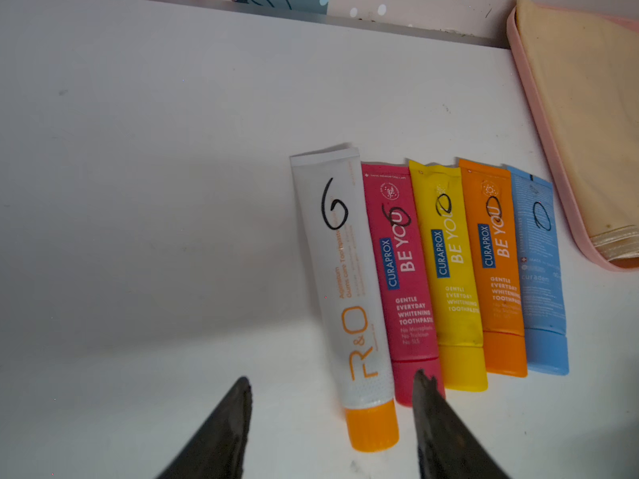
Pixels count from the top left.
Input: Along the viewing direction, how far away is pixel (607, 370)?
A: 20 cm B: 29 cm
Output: A: 20 cm
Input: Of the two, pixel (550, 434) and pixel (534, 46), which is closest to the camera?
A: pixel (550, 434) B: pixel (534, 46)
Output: A: pixel (550, 434)
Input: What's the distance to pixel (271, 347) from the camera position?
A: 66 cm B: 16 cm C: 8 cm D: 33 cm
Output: B: 16 cm
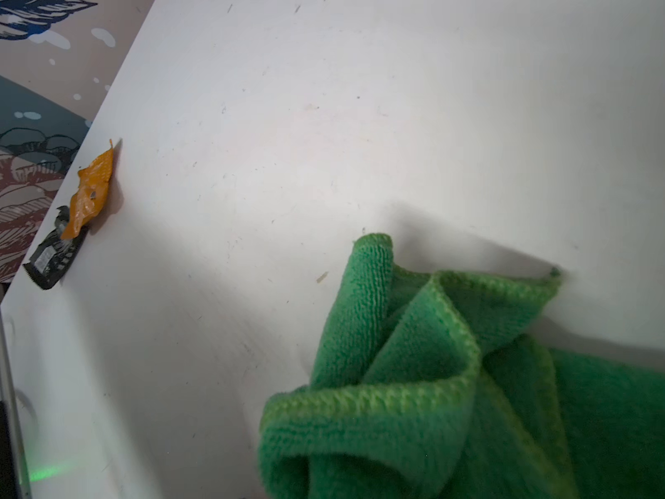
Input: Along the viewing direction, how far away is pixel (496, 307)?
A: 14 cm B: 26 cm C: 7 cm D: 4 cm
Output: C: 7 cm
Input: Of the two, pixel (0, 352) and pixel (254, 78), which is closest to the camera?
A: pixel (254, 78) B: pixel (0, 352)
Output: A: pixel (254, 78)
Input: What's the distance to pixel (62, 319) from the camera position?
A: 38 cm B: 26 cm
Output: B: 26 cm
